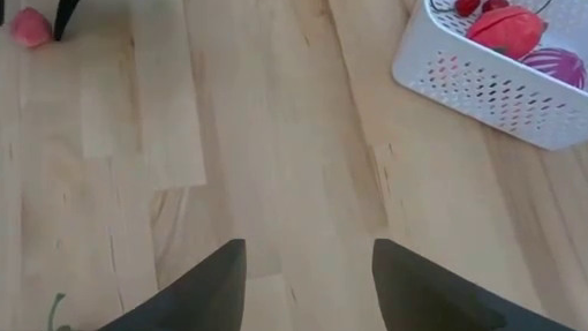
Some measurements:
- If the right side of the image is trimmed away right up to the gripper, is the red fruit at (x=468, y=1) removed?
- yes
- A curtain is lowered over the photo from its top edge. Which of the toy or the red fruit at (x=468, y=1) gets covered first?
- the red fruit
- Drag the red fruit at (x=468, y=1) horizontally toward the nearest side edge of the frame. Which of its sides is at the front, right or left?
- right
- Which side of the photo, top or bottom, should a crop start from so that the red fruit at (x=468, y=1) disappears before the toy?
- top
